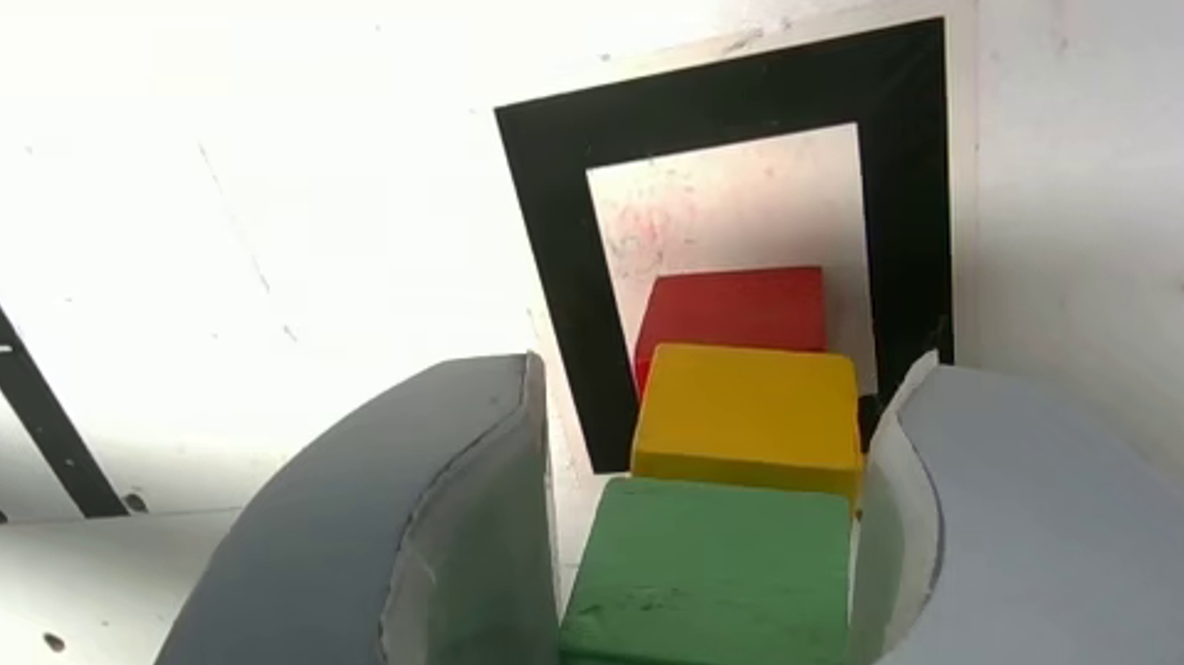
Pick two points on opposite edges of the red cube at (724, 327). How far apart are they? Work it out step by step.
Real size: about 4.1 cm
Opposite edges: (638, 338), (825, 315)
Apparent size = sqrt((825 - 638)^2 + (338 - 315)^2) = 188 px
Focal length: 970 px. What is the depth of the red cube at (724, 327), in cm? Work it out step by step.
Depth = focal length * real size / apparent size = 970 * 4.1 / 188 = 21.2 cm
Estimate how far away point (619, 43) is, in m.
0.209
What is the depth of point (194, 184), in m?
0.252
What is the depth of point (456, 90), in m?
0.223
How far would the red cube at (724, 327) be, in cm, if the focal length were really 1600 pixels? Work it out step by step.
Depth = focal length * real size / apparent size = 1600 * 4.1 / 188 = 34.9 cm
